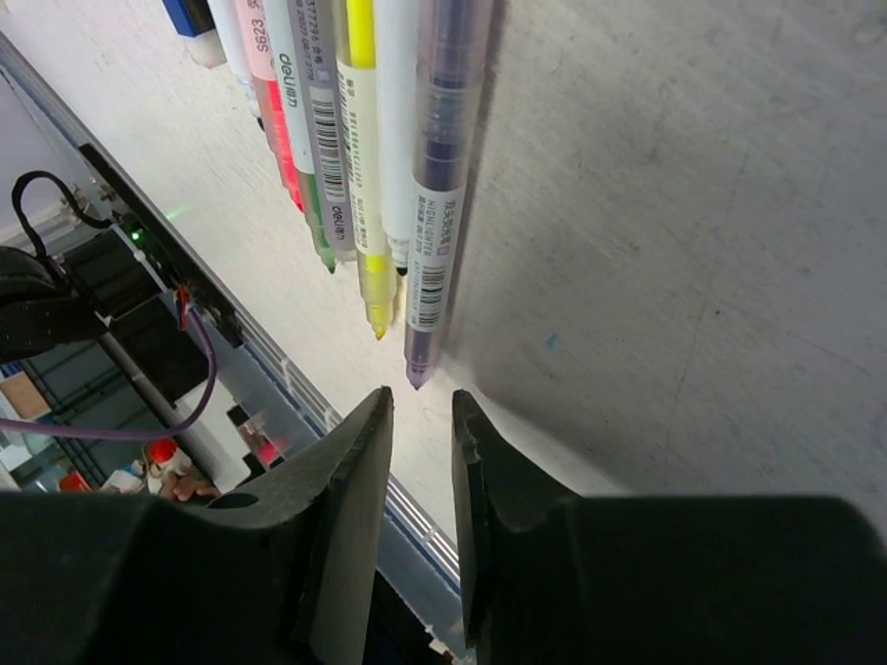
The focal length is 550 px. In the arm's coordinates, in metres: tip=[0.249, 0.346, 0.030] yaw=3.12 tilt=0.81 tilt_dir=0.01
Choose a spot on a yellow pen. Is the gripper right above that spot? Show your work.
Yellow pen: at (358, 72)
Where the gripper would land: (458, 371)
Gap right in the image ≈ -0.014 m
Gap up in the image ≈ 0.085 m
Image right, in the arm's axes = (cos(yaw), sin(yaw)) = (cos(3.12), sin(3.12)) = (-1.000, 0.022)
Image up, in the arm's axes = (-sin(yaw), cos(yaw)) = (-0.022, -1.000)
Move = gap right * image right + gap up * image up = -0.014 * (-1.000, 0.022) + 0.085 * (-0.022, -1.000) = (0.012, -0.085) m
Goal = tip + move = (0.249, 0.346) + (0.012, -0.085) = (0.261, 0.261) m
Distance to move = sqrt(0.012^2 + (-0.085)^2) = 0.086 m
Lined up (within 0.02 m)? 0.086 >= 0.02, so no
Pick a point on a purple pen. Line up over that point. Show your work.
Purple pen: at (453, 27)
Where the gripper would land: (458, 371)
Gap right in the image ≈ 0.006 m
Gap up in the image ≈ 0.097 m
Image right, in the arm's axes = (cos(yaw), sin(yaw)) = (cos(3.12), sin(3.12)) = (-1.000, 0.022)
Image up, in the arm's axes = (-sin(yaw), cos(yaw)) = (-0.022, -1.000)
Move = gap right * image right + gap up * image up = 0.006 * (-1.000, 0.022) + 0.097 * (-0.022, -1.000) = (-0.008, -0.097) m
Goal = tip + move = (0.249, 0.346) + (-0.008, -0.097) = (0.241, 0.249) m
Distance to move = sqrt((-0.008)^2 + (-0.097)^2) = 0.097 m
Already lined up (within 0.02 m)? 0.097 >= 0.02, so no
